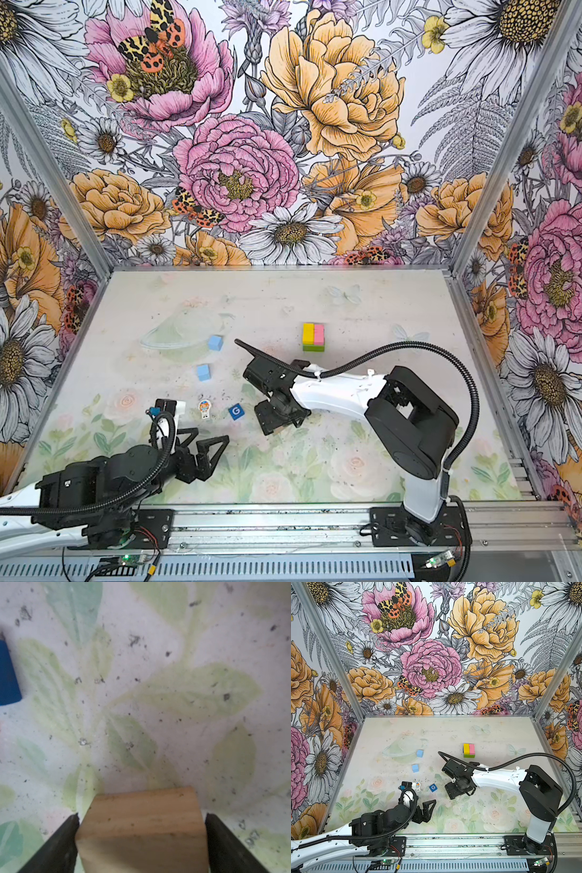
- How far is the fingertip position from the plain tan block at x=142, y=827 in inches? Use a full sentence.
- From the end effector fingertips to the plain tan block at x=142, y=827 it is 0.6 inches.
